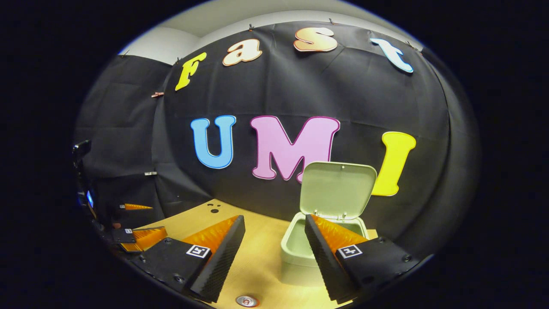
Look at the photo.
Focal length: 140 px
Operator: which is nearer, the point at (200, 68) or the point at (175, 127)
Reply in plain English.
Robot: The point at (200, 68) sits closer.
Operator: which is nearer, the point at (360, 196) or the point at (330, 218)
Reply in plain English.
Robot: The point at (360, 196) sits closer.
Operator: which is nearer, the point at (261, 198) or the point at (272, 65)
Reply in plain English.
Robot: The point at (272, 65) sits closer.
